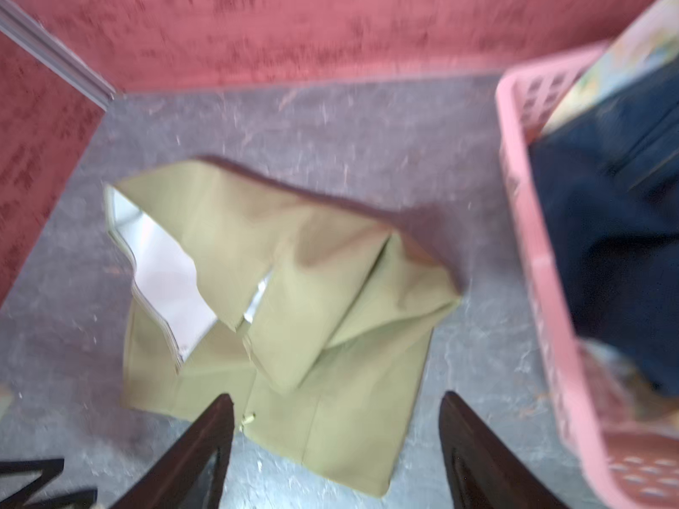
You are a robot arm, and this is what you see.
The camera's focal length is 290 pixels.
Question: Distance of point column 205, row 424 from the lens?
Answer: 7.9 cm

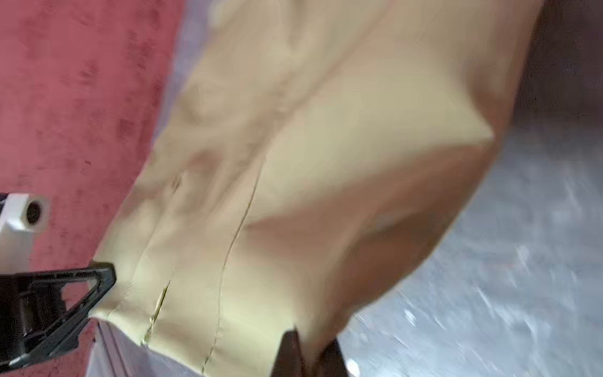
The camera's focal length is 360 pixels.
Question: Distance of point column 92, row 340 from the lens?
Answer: 71.3 cm

